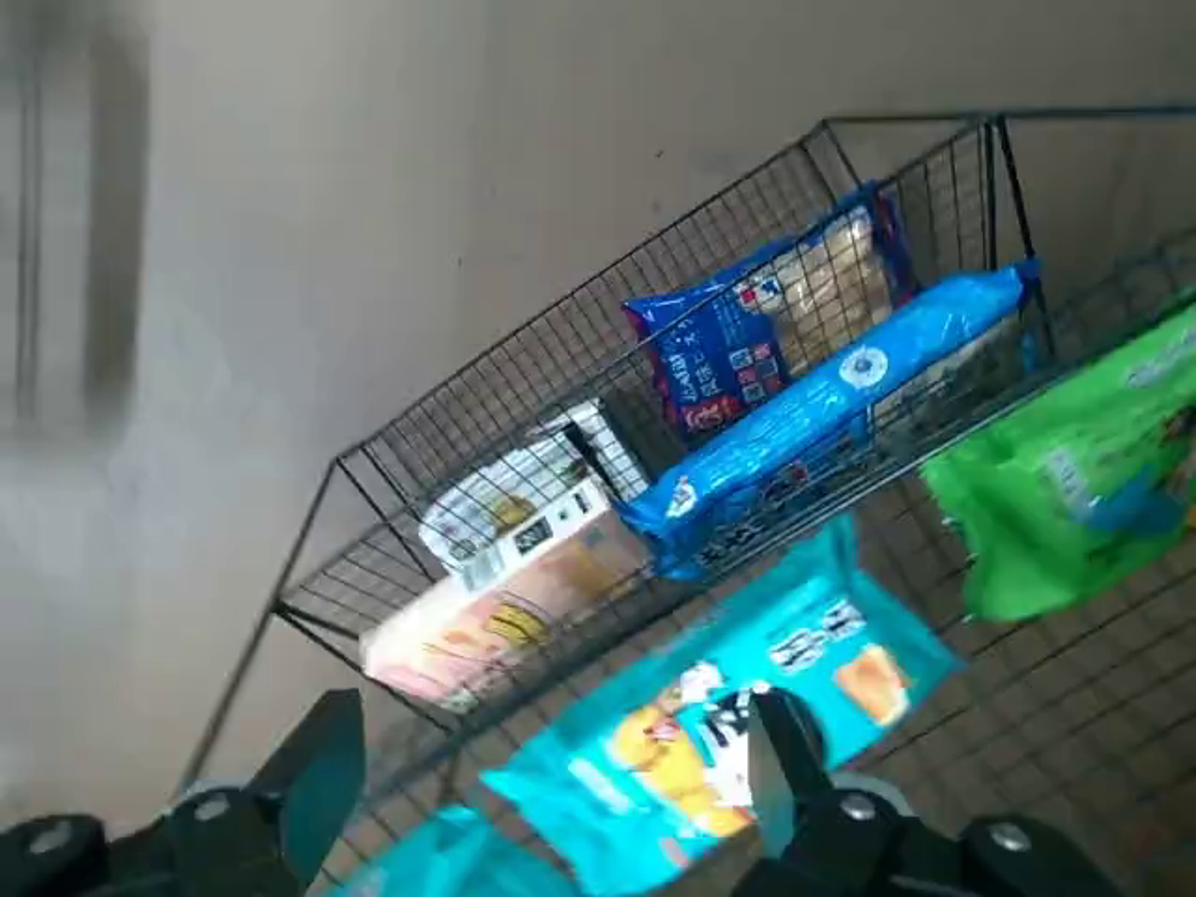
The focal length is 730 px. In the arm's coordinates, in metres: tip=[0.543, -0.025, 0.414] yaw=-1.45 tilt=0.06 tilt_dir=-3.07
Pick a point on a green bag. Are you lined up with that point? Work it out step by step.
Green bag: at (1084, 468)
Going straight down, the gripper lands at: (586, 484)
Gap right in the image ~ 0.118 m
Gap up in the image ~ 0.048 m
Image right, in the arm's axes = (cos(yaw), sin(yaw)) = (cos(-1.45), sin(-1.45)) = (0.121, -0.993)
Image up, in the arm's axes = (-sin(yaw), cos(yaw)) = (0.993, 0.121)
Move = gap right * image right + gap up * image up = 0.118 * (0.121, -0.993) + 0.048 * (0.993, 0.121) = (0.062, -0.111) m
Target = tip + move = (0.543, -0.025) + (0.062, -0.111) = (0.605, -0.136) m
Length of the move = sqrt(0.062**2 + (-0.111)**2) = 0.127 m
Lined up (within 0.02 m)? 0.127 >= 0.02, so no
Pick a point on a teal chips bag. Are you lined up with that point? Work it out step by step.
Teal chips bag: at (727, 746)
Going straight down, the gripper lands at: (586, 484)
Gap right in the image ~ 0.040 m
Gap up in the image ~ -0.025 m
Image right, in the arm's axes = (cos(yaw), sin(yaw)) = (cos(-1.45), sin(-1.45)) = (0.121, -0.993)
Image up, in the arm's axes = (-sin(yaw), cos(yaw)) = (0.993, 0.121)
Move = gap right * image right + gap up * image up = 0.040 * (0.121, -0.993) + (-0.025) * (0.993, 0.121) = (-0.020, -0.043) m
Target = tip + move = (0.543, -0.025) + (-0.020, -0.043) = (0.523, -0.068) m
Length of the move = sqrt((-0.020)**2 + (-0.043)**2) = 0.047 m
Lined up (within 0.02 m)? 0.047 >= 0.02, so no
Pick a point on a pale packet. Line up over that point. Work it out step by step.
Pale packet: at (507, 580)
Going straight down, the gripper lands at: (586, 484)
Gap right in the image ~ -0.040 m
Gap up in the image ~ -0.048 m
Image right, in the arm's axes = (cos(yaw), sin(yaw)) = (cos(-1.45), sin(-1.45)) = (0.121, -0.993)
Image up, in the arm's axes = (-sin(yaw), cos(yaw)) = (0.993, 0.121)
Move = gap right * image right + gap up * image up = -0.040 * (0.121, -0.993) + (-0.048) * (0.993, 0.121) = (-0.053, 0.034) m
Target = tip + move = (0.543, -0.025) + (-0.053, 0.034) = (0.490, 0.009) m
Length of the move = sqrt((-0.053)**2 + 0.034**2) = 0.063 m
Lined up to begin with (within 0.02 m)? 0.063 >= 0.02, so no
